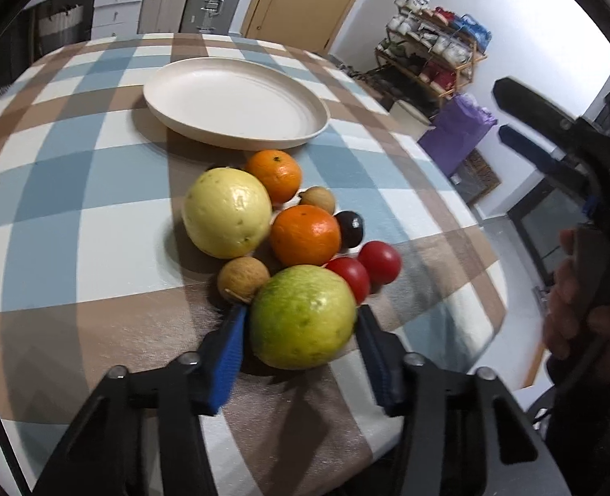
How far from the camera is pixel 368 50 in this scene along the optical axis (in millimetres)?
1682

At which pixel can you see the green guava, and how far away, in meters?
(303, 317), 0.095 meters

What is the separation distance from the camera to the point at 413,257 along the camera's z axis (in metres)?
0.216

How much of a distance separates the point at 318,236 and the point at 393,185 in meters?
0.176

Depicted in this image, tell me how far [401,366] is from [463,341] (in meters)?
0.166

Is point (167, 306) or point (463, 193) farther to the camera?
point (463, 193)

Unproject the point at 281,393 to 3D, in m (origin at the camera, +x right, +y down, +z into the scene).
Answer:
(-0.012, 0.075, 0.116)

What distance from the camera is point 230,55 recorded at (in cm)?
33.3

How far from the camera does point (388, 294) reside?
18.1cm

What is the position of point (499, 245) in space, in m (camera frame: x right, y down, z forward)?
(1.353, -0.009, 1.403)

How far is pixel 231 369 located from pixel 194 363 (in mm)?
16

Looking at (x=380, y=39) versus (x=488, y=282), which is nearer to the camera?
(x=488, y=282)

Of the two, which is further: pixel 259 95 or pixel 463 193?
pixel 463 193

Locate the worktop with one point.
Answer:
(80, 191)

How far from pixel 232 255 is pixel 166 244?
46 mm

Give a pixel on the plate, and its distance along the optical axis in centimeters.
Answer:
[236,101], 23.7 centimeters

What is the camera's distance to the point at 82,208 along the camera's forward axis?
0.118 meters

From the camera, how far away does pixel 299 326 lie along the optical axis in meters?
0.094

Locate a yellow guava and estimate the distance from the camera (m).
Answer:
(227,213), 0.110 m

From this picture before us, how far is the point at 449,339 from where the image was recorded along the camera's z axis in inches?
7.16

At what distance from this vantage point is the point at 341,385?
13.0 cm
